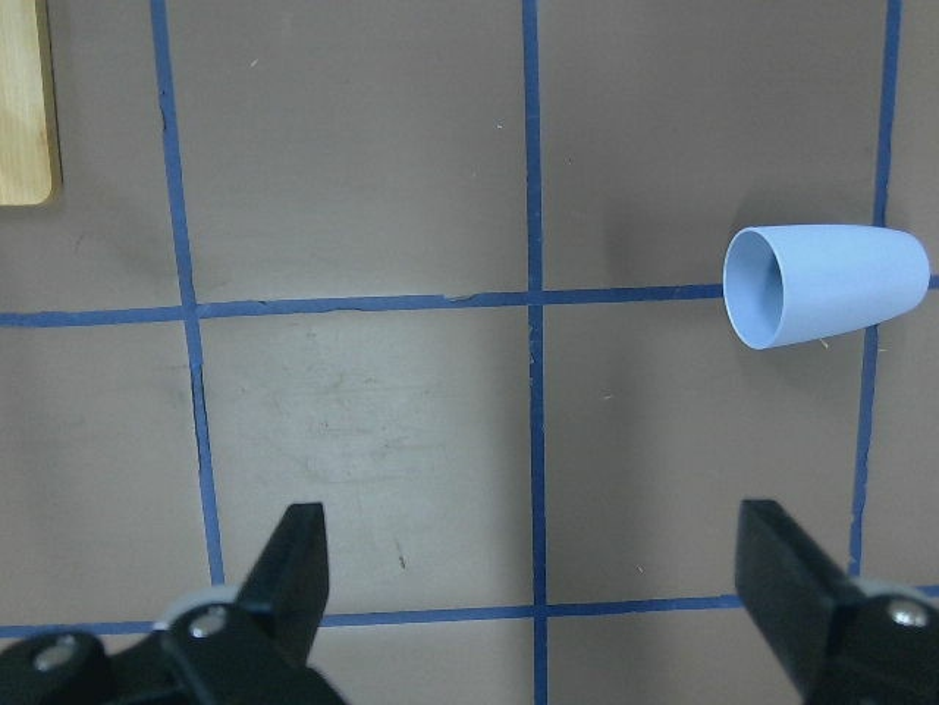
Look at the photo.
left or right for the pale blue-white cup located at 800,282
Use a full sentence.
The side of the gripper that the pale blue-white cup located at 800,282 is on is the right.
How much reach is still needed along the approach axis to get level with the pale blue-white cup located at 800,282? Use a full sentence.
The gripper's remaining advance to be level with the pale blue-white cup located at 800,282 is 26.0 centimeters.
